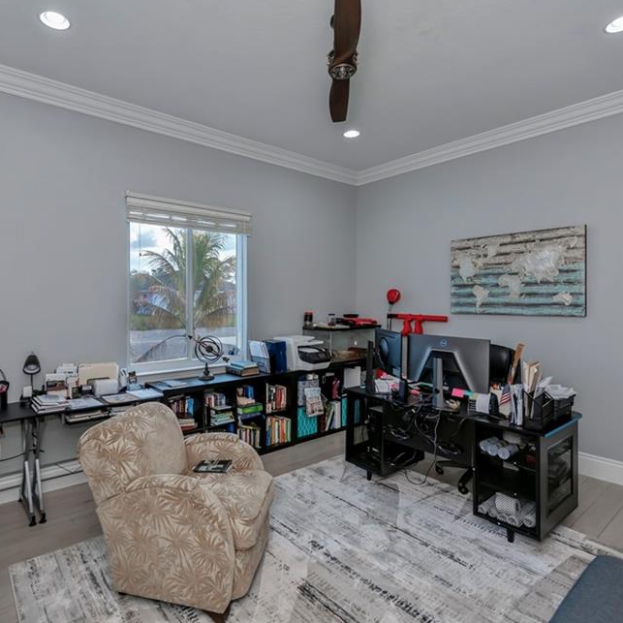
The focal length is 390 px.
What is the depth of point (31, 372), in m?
2.771
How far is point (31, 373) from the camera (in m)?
2.771
